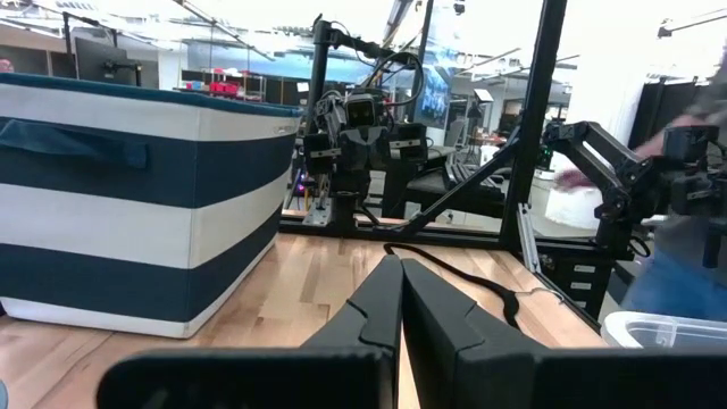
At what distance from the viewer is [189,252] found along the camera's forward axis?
37.7cm

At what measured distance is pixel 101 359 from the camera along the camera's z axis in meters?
0.372

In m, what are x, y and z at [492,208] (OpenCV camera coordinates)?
(0.330, 0.001, 0.965)

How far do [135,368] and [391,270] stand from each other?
0.067m

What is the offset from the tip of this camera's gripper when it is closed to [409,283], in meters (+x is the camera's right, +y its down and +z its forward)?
(0.000, -0.001, -0.021)

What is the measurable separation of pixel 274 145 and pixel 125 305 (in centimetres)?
27.1

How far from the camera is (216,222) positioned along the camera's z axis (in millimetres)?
413

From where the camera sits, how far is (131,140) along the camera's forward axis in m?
0.328

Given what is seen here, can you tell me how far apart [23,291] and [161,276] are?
0.527 ft

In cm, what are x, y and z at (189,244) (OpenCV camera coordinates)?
(-18.1, 3.7, 37.4)

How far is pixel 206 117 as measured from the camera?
33.9cm

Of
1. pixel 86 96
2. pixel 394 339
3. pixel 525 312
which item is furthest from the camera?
pixel 525 312

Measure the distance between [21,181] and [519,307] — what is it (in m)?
0.663

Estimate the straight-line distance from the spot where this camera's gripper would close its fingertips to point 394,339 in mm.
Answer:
48

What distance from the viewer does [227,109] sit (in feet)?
1.207

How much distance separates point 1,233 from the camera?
0.372m

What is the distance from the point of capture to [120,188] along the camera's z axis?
34.8 cm

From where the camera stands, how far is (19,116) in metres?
0.327

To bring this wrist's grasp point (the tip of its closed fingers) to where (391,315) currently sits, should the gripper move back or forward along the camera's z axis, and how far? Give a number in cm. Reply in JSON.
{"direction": "back", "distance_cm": 4.0}

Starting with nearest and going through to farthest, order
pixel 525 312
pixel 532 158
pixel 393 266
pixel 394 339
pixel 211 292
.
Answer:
pixel 394 339 < pixel 393 266 < pixel 211 292 < pixel 525 312 < pixel 532 158

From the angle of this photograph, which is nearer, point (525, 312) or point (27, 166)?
point (27, 166)

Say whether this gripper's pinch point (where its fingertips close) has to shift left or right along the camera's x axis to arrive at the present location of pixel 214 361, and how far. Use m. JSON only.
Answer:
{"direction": "left", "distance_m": 0.025}

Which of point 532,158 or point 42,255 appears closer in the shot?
point 42,255

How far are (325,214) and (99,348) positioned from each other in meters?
0.542

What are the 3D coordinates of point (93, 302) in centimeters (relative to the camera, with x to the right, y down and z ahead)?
(-29.9, 10.4, 39.9)

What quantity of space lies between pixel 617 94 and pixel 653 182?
3.831m
